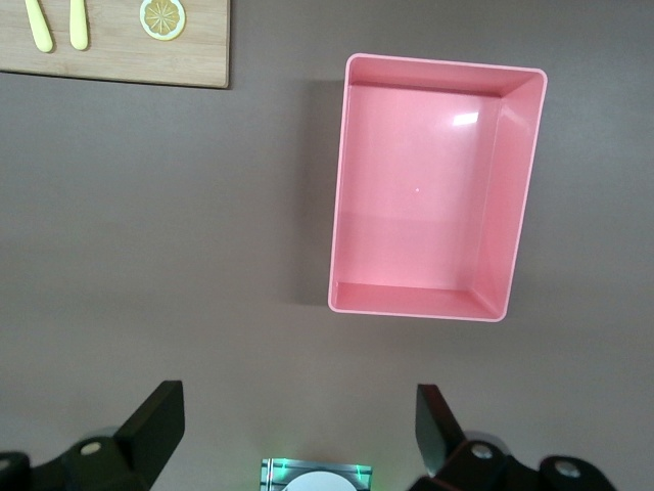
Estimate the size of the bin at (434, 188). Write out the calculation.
Actual size ≈ 31.7 cm
Opposite edges: (425, 317), (447, 62)
Size in the image = sqrt((447 - 425)^2 + (317 - 62)^2) = 256 px
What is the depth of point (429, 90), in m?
0.551
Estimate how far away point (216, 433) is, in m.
0.671
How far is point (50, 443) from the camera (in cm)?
67.4
